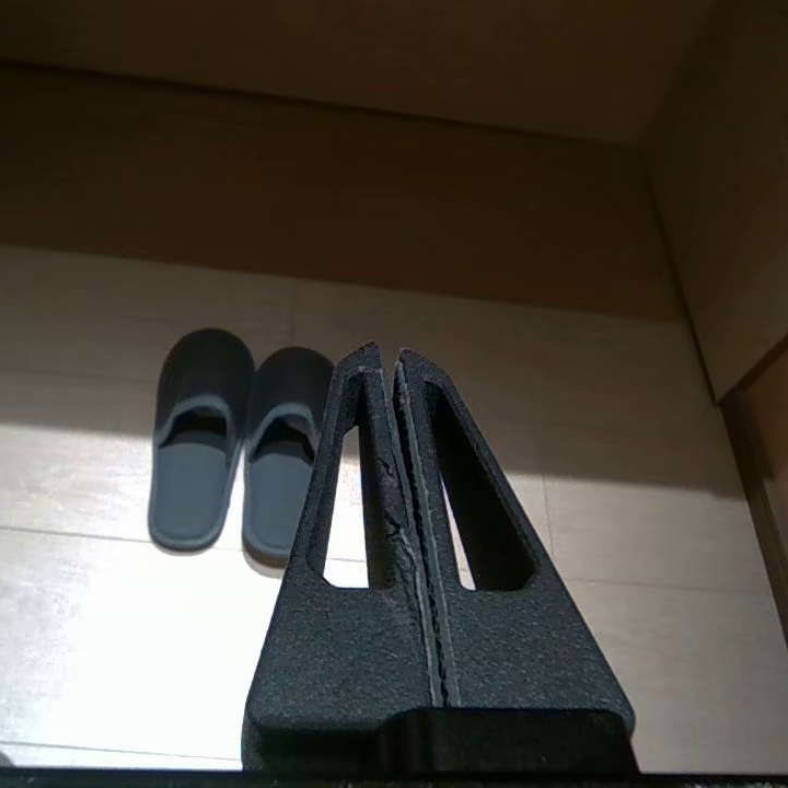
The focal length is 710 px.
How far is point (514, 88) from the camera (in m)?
1.112
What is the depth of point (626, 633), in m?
0.733
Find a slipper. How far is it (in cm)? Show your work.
Location: (207, 370)
Endpoints: (155, 432), (239, 447)
Size in pixels = sqrt((239 - 155)**2 + (447 - 432)**2) = 85 px
Real size ~ 9.3 cm
Distance = focal length * real size / size in pixels = 710 * 9.3 / 85 = 77.7 cm
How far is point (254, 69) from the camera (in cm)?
111.0
